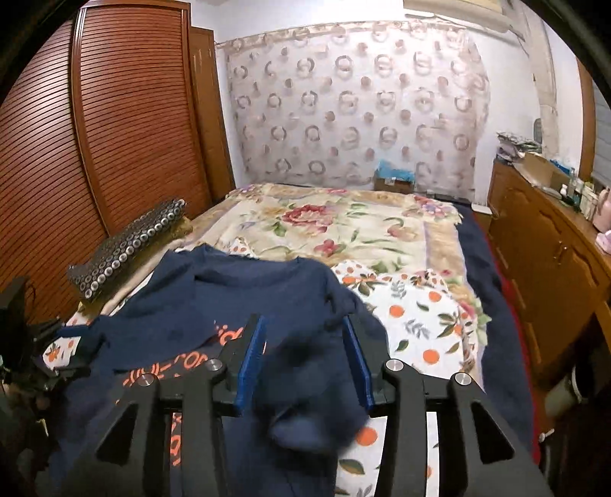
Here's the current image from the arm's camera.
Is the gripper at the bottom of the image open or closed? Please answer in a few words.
It is open.

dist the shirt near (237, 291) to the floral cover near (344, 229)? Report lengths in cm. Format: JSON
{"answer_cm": 72.6}

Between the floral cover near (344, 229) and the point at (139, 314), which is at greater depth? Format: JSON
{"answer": "floral cover near (344, 229)"}

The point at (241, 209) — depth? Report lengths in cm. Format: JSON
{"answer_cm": 120.7}

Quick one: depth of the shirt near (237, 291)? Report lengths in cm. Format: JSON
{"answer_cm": 35.0}

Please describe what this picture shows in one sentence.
The picture shows a bedroom viewed from behind a black and blue gripper, with a dark blue garment with orange lettering lying on a bed with floral covers, between brown wooden furniture on either side.

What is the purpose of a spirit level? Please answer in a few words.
Checking whether a surface is level.

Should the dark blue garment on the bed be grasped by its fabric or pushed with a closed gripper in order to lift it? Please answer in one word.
Grasped

